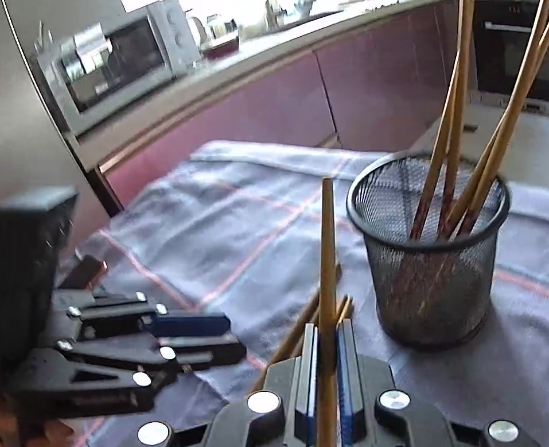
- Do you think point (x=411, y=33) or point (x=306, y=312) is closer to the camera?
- Point (x=306, y=312).
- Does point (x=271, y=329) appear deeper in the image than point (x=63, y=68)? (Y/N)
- N.
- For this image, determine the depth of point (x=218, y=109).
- ~33.1 in.
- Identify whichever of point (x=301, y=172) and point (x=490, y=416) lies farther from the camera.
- Point (x=301, y=172).
